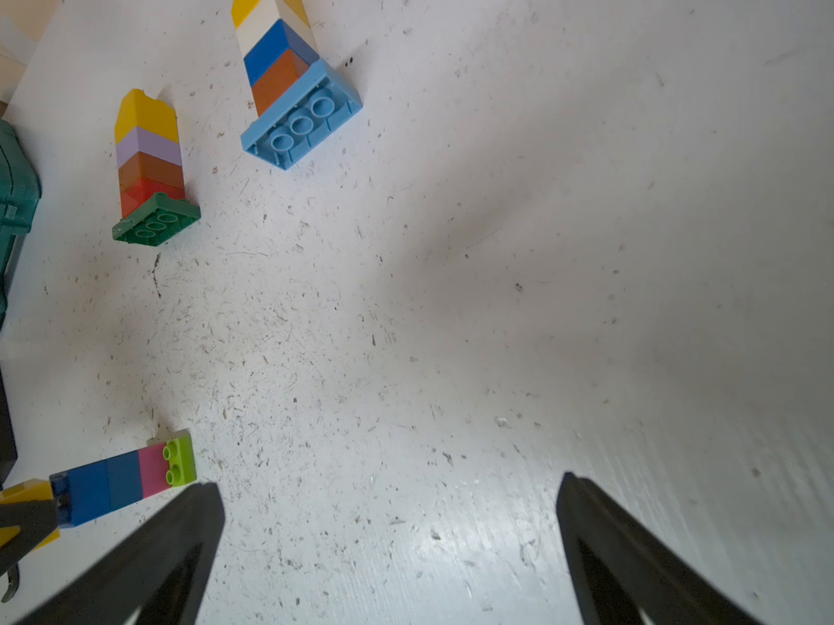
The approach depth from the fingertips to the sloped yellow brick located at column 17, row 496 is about 7cm.
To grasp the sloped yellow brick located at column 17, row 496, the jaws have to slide left.
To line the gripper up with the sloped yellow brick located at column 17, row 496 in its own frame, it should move 21cm left and 9cm down.
